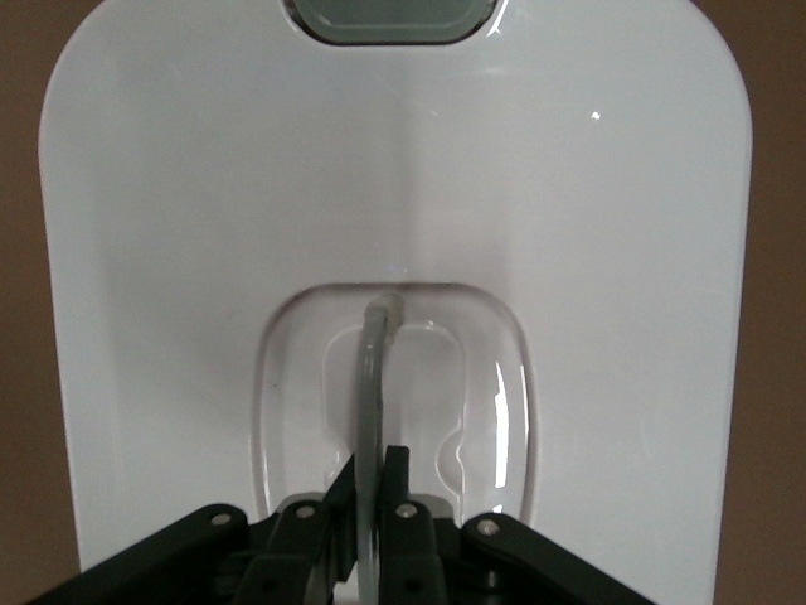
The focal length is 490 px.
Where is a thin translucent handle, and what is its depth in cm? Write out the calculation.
Position in the image: (372, 378)
Endpoints: (359, 578), (383, 295)
Size in the image = √((383 - 359)² + (578 - 295)²) = 284 px
Actual size ≈ 8.5 cm
Depth = focal length · actual size / size in the image = 490 · 8.5 / 284 = 14.7 cm
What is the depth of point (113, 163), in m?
0.163
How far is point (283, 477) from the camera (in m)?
0.179
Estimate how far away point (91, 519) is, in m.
0.181
